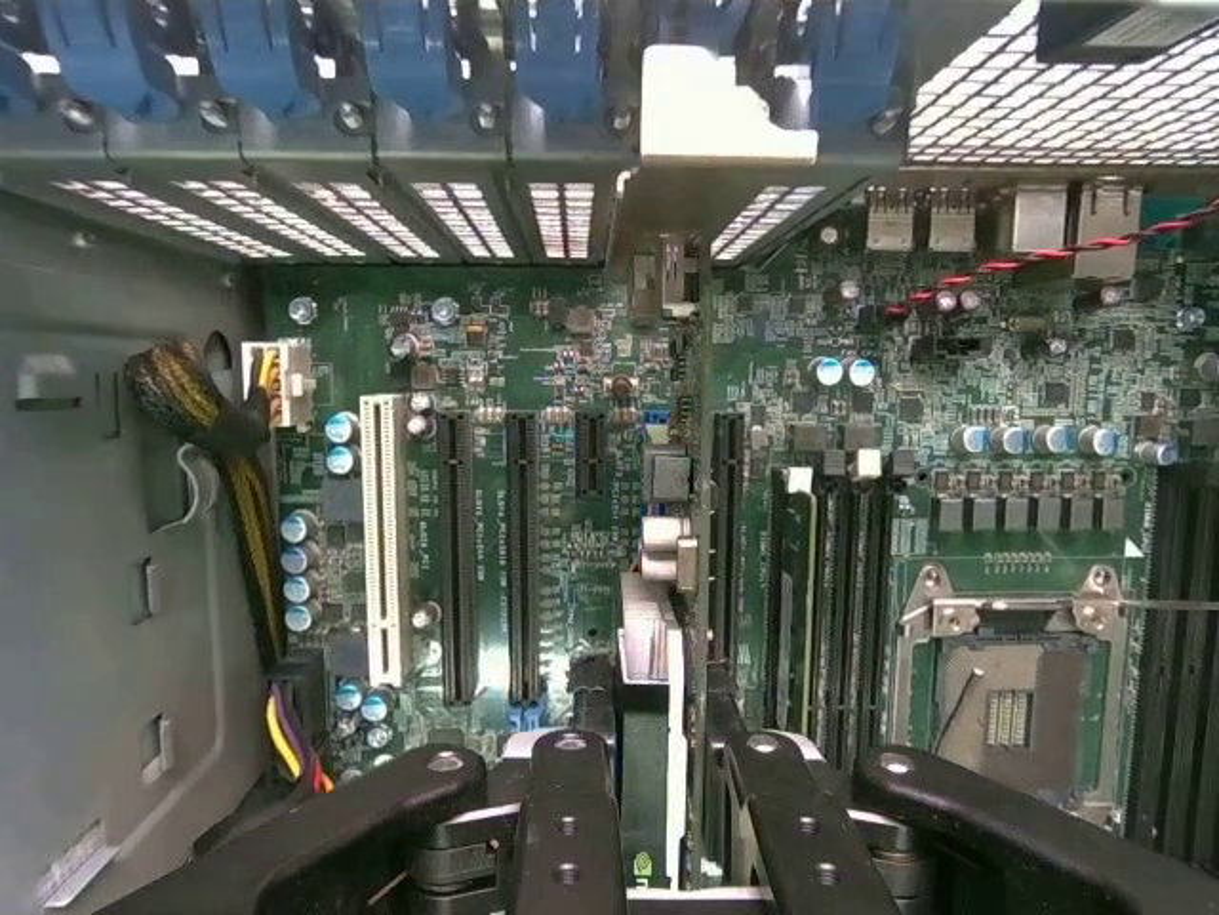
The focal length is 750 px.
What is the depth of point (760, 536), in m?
0.23
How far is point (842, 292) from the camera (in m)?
0.21
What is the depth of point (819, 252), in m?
0.22
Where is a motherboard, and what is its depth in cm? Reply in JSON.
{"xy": [928, 519], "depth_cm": 23.5}
